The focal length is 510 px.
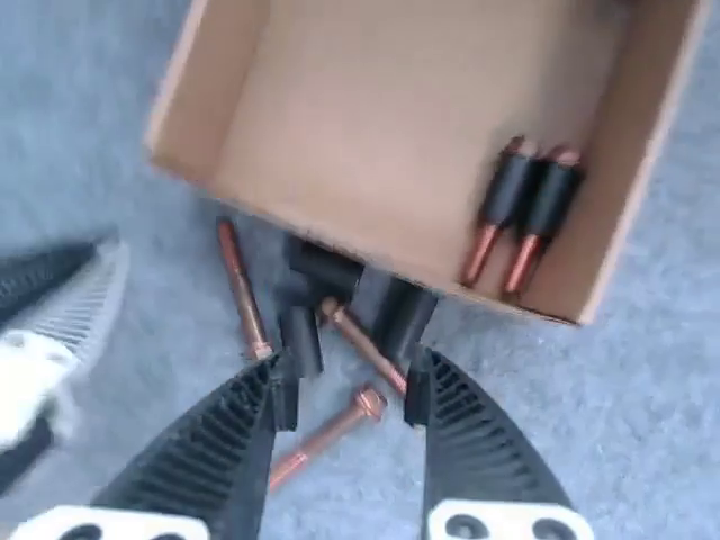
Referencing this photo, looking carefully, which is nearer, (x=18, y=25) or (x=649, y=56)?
(x=649, y=56)

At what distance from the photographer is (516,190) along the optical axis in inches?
9.31

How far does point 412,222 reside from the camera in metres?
0.250

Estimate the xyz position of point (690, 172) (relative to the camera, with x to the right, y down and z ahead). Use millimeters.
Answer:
(157, -47, 248)

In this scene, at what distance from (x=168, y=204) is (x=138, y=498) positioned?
20.6 cm

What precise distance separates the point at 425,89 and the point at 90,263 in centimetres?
17.1

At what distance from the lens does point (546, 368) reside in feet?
0.816

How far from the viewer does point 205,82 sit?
208 mm

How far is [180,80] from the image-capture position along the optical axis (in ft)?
0.614

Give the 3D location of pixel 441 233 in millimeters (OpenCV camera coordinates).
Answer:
(36, -18, 249)

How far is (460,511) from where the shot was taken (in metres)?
0.075

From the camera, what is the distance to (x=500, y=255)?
0.249 metres

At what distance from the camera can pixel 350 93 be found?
25.4 cm

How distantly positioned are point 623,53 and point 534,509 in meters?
0.241

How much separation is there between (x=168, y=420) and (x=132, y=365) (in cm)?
3.4

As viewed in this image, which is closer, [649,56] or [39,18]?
[649,56]

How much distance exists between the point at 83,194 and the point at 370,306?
159 mm

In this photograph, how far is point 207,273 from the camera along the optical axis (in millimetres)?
259

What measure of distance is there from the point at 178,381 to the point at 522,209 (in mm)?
191

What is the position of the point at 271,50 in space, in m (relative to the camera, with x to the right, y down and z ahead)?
(-0.048, -0.110, 0.255)
